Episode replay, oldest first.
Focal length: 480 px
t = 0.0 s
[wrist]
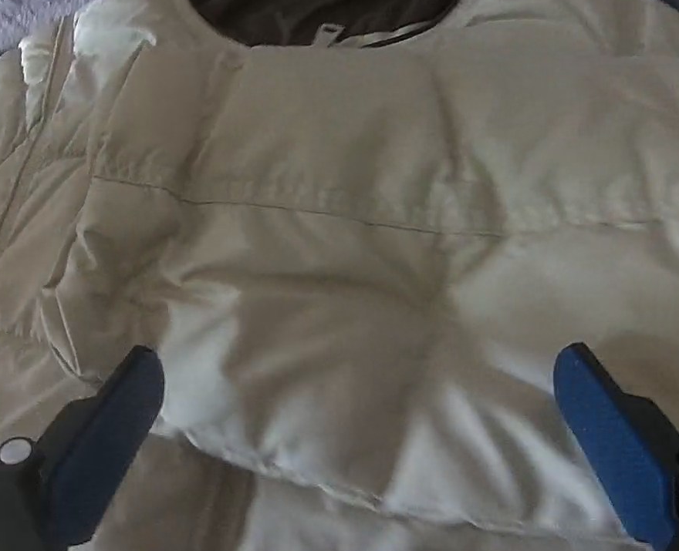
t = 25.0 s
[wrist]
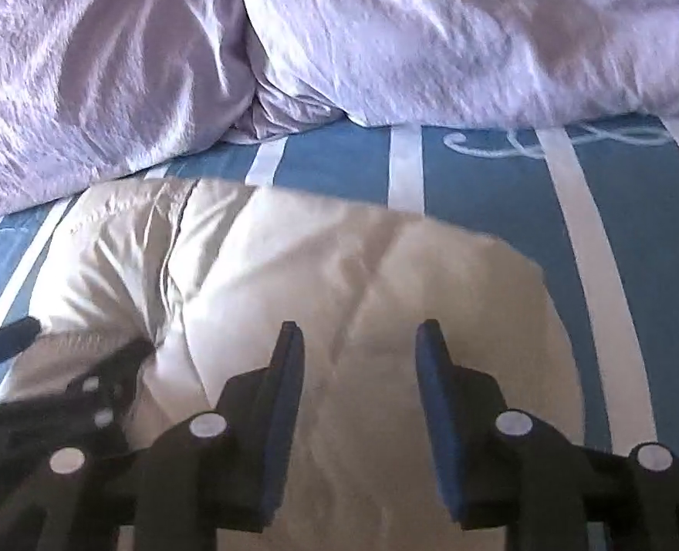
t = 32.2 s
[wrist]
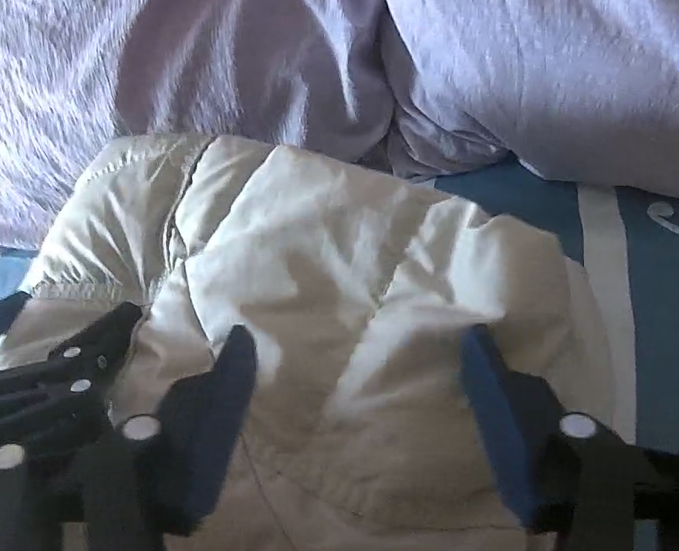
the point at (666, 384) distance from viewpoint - 0.195m
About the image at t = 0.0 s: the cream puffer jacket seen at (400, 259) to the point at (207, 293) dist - 0.060m
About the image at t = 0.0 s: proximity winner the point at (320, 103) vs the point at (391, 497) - the point at (391, 497)
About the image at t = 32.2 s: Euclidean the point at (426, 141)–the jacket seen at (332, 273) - 0.195m
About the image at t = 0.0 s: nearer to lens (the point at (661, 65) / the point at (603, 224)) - the point at (603, 224)
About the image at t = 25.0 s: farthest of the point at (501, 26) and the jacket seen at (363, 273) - the point at (501, 26)
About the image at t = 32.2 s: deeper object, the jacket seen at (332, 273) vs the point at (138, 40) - the point at (138, 40)
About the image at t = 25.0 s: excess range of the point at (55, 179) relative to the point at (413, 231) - 0.304m
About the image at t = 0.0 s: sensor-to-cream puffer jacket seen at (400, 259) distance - 0.143m
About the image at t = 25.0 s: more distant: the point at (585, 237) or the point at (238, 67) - the point at (238, 67)
